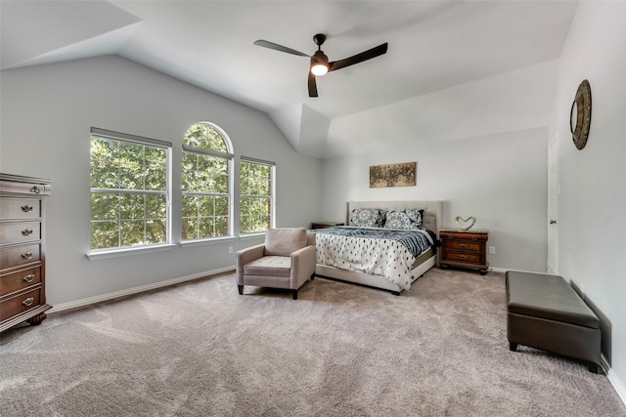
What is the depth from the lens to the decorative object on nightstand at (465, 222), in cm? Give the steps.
Opposite edges: (455, 220), (476, 220)
Physical size across the line of sight ~ 37.4 cm
Apparent size = 476 - 455 = 21 px
Focal length ~ 250 px
Depth = focal length * physical size / apparent size = 250 * 37.4 / 21 = 445.2 cm
